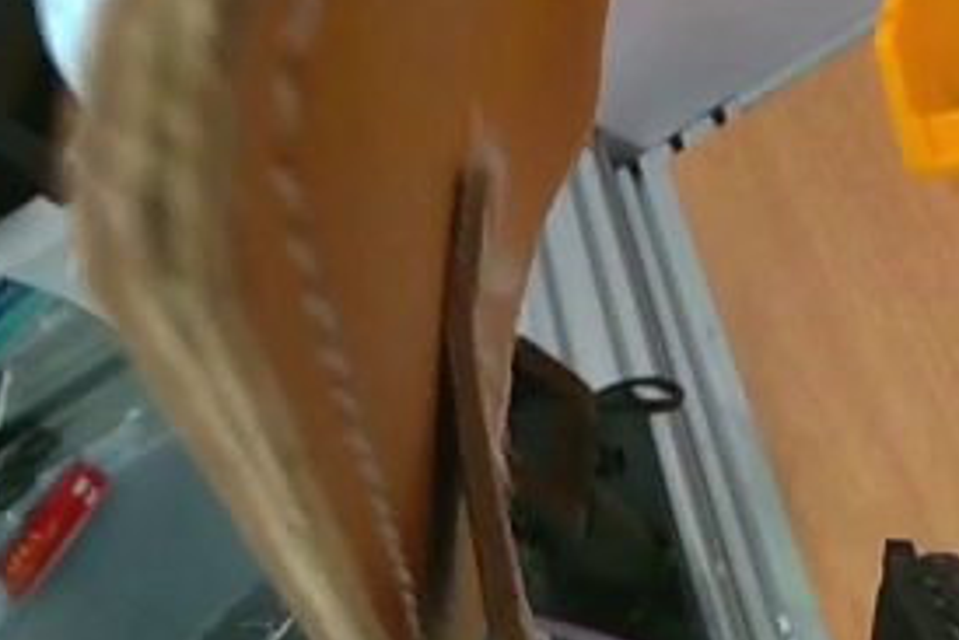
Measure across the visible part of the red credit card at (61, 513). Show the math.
Physical span ~ 9.0 cm
Edges: (3, 589), (95, 470)
Span in pixels = sqrt((95 - 3)**2 + (589 - 470)**2) = 150 px
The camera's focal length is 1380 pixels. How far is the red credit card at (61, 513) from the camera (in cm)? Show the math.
Distance from the camera = focal length * physical span / span in pixels = 1380 * 9.0 / 150 = 82.8 cm
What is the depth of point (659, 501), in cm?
63.3
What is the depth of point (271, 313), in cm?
6.1
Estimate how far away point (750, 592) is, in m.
0.586
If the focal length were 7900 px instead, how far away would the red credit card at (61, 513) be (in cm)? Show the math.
Distance from the camera = focal length * physical span / span in pixels = 7900 * 9.0 / 150 = 474.0 cm
